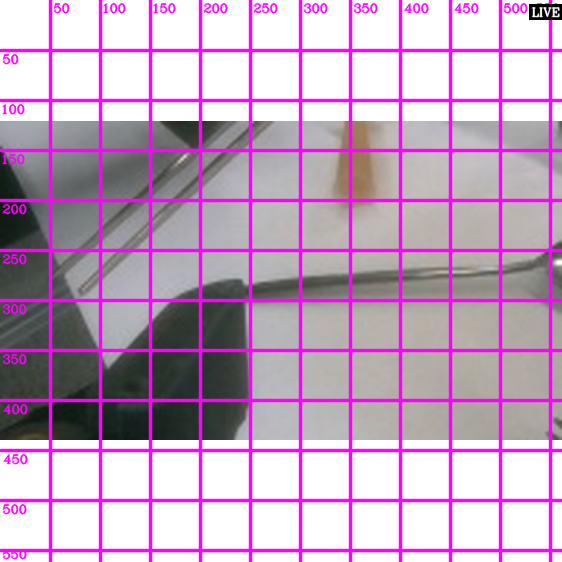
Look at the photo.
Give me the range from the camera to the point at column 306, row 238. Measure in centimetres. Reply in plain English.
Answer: The camera is separated from the point at column 306, row 238 by 30.1 centimetres.
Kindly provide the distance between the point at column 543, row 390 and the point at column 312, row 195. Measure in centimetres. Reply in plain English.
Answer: Measured point to point, the point at column 543, row 390 and the point at column 312, row 195 are 16.2 centimetres apart.
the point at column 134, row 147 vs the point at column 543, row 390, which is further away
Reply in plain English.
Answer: Looking at the point at column 134, row 147 and the point at column 543, row 390, the one further back is the point at column 134, row 147.
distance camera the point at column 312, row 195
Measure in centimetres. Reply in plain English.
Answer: In this image, the depth of the point at column 312, row 195 is roughly 32.2 centimetres.
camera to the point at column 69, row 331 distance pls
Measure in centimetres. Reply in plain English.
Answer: The camera sees the point at column 69, row 331 at a depth of 127.9 centimetres.
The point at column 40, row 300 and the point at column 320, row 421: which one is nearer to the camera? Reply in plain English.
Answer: Of the point at column 40, row 300 and the point at column 320, row 421, the one in front from the camera's view is the point at column 320, row 421.
